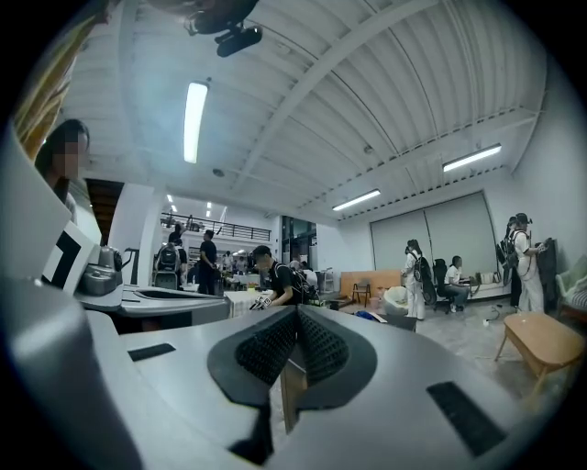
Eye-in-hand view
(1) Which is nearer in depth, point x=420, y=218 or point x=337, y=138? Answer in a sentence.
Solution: Of point x=420, y=218 and point x=337, y=138, nearest the camera position is point x=337, y=138.
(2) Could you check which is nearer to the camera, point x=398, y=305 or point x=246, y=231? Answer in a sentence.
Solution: Of the two, point x=398, y=305 and point x=246, y=231, the one nearest the camera is point x=398, y=305.
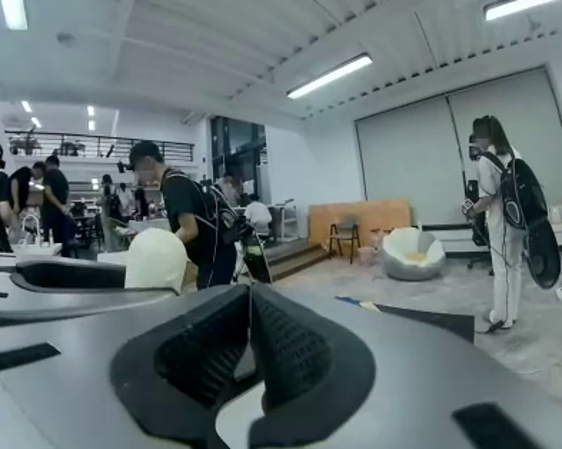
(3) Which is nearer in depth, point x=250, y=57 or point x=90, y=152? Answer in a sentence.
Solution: Of point x=250, y=57 and point x=90, y=152, nearest the camera position is point x=250, y=57.
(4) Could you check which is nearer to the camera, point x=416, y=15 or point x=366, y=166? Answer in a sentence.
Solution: Of the two, point x=416, y=15 and point x=366, y=166, the one nearest the camera is point x=416, y=15.
